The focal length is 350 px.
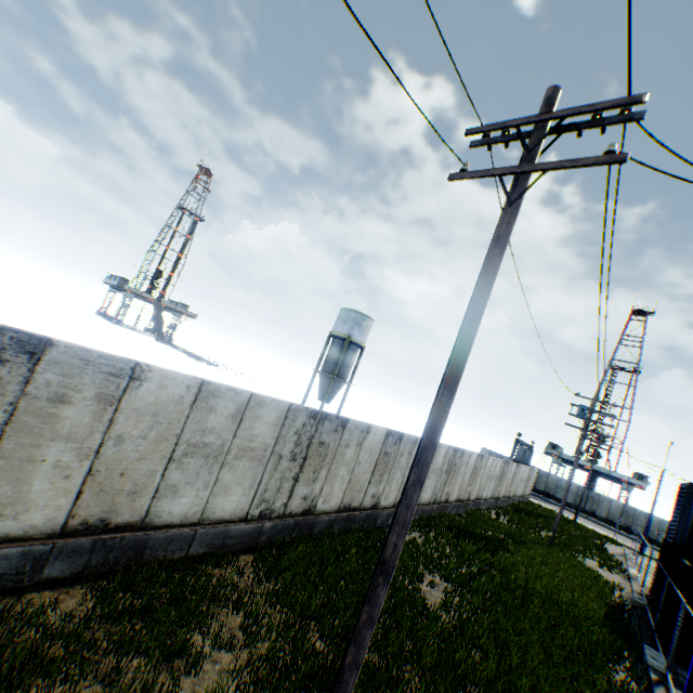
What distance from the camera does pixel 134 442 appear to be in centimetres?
599

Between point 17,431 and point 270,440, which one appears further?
point 270,440

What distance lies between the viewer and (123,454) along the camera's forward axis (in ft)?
19.4

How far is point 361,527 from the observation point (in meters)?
12.2

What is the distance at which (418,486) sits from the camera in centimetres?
452

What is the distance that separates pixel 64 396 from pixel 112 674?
373cm

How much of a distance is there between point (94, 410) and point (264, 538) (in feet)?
17.8

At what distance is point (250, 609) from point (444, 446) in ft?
38.9

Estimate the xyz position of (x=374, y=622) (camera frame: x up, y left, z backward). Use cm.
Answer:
(-346, -35, -435)

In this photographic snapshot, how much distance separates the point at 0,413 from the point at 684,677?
60.7 feet

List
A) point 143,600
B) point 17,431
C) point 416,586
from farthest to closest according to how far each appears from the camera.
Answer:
point 416,586
point 143,600
point 17,431

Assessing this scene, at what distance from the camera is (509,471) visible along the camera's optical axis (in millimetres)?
27578

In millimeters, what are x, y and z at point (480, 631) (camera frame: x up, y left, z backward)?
(-6967, -3265, -8461)

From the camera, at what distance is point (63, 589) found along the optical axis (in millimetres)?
5590

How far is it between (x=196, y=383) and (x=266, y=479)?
10.7 ft

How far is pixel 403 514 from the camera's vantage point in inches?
177

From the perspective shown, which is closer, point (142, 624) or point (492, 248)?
point (492, 248)

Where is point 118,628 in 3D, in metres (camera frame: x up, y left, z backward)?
(-4.31, 3.48, -5.29)

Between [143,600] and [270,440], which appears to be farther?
[270,440]

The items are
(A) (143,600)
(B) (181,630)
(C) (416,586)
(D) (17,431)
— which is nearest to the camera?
(D) (17,431)

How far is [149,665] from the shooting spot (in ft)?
16.2

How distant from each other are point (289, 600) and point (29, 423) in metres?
5.72

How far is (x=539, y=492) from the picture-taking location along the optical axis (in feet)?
164
